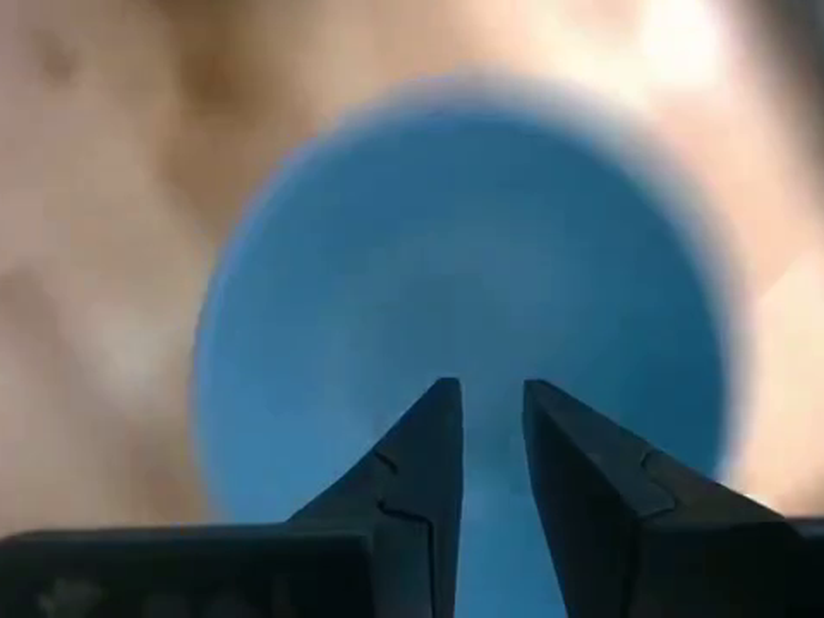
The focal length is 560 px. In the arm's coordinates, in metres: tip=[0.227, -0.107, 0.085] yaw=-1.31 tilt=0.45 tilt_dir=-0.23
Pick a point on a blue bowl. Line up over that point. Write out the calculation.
Blue bowl: pixel (442, 290)
Going straight down, the gripper lands at: (423, 368)
Offset right in the image ≈ 0.006 m
Offset up in the image ≈ 0.027 m
Image right, in the arm's axes = (cos(yaw), sin(yaw)) = (cos(-1.31), sin(-1.31)) = (0.258, -0.966)
Image up, in the arm's axes = (-sin(yaw), cos(yaw)) = (0.966, 0.258)
Move = offset right * image right + offset up * image up = 0.006 * (0.258, -0.966) + 0.027 * (0.966, 0.258) = (0.028, 0.001) m
Goal = tip + move = (0.227, -0.107) + (0.028, 0.001) = (0.255, -0.106) m
Distance to move = sqrt(0.028^2 + 0.001^2) = 0.028 m
Lined up before moving (within 0.02 m)? 0.028 >= 0.02, so no
